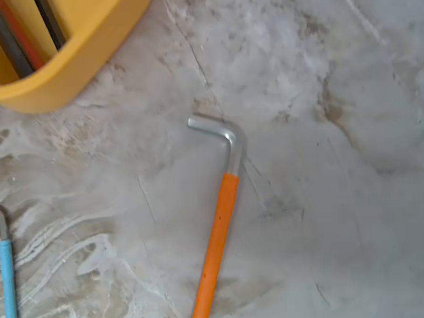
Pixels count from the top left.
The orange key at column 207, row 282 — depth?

Approximately 19.9 cm

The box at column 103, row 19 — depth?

Approximately 15.7 cm

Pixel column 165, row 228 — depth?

Approximately 21.0 cm

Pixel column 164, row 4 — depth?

Approximately 23.3 cm

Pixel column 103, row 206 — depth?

Approximately 20.6 cm

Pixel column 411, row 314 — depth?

Approximately 22.7 cm

